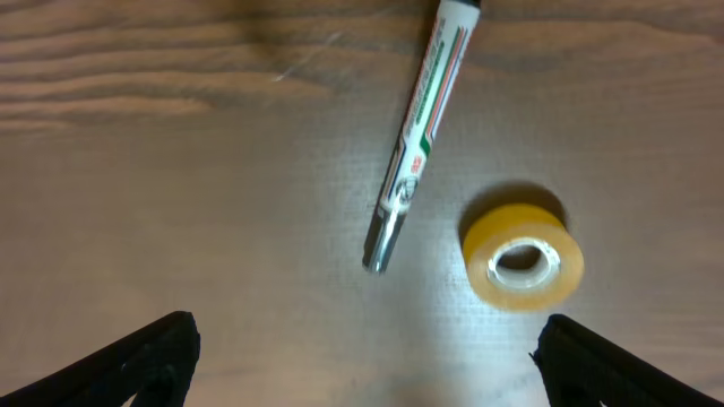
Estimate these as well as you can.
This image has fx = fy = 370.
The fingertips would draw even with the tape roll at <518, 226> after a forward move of 8.5 centimeters.
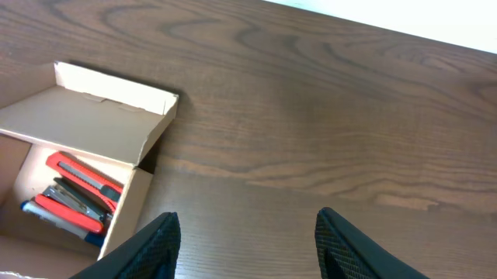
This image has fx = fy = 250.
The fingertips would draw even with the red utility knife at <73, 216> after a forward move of 19.8 centimeters.
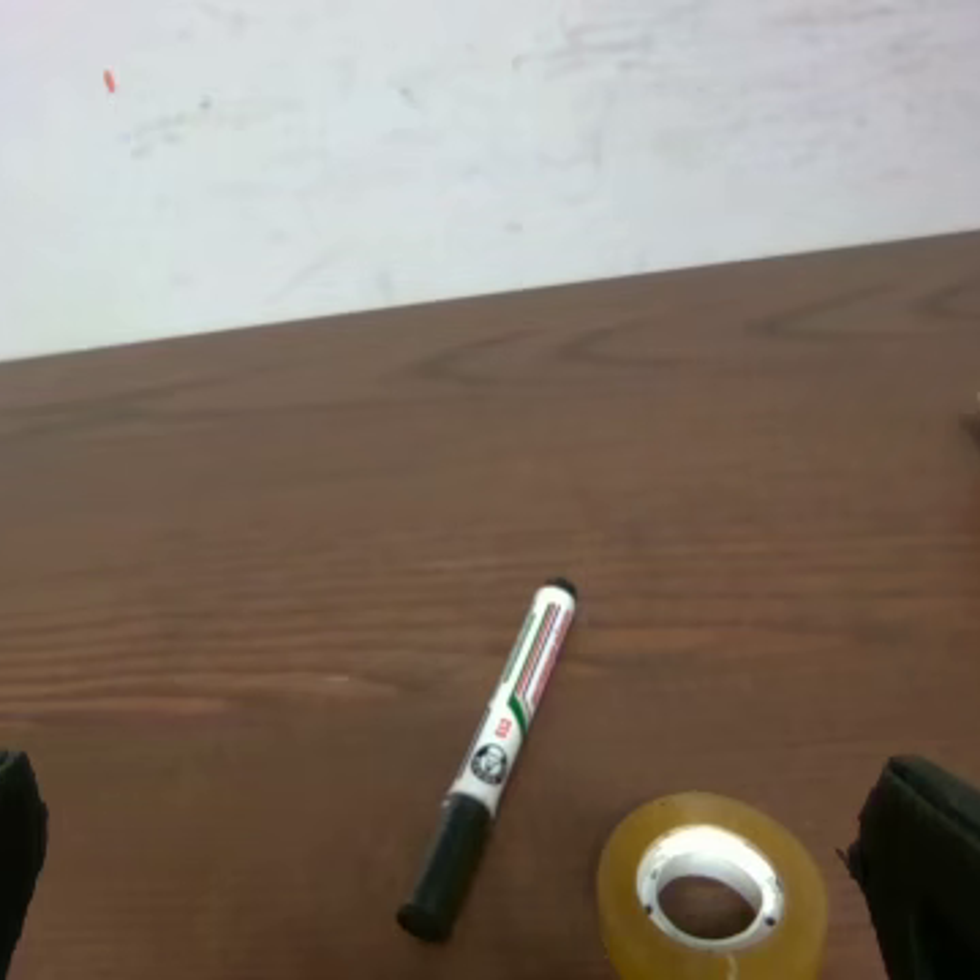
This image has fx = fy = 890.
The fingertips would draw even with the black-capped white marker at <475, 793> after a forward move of 12.4 centimeters.
